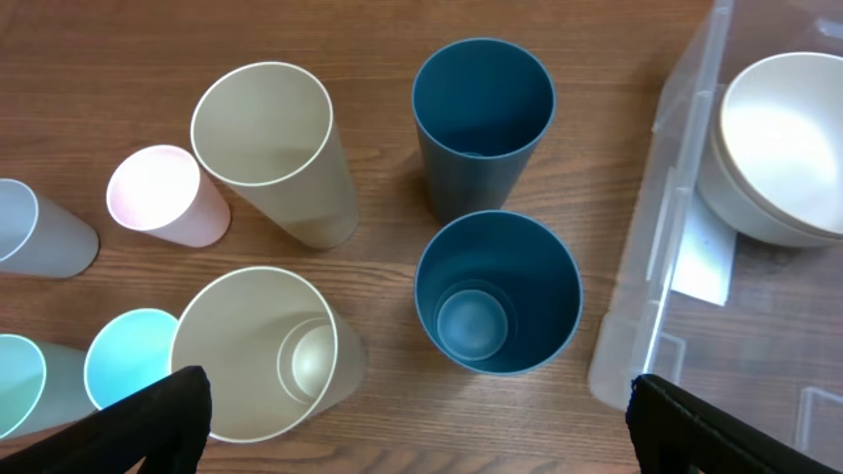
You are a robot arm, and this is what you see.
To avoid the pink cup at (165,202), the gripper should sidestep right.
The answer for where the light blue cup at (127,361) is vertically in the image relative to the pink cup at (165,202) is down.
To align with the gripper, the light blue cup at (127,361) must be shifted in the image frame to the right.
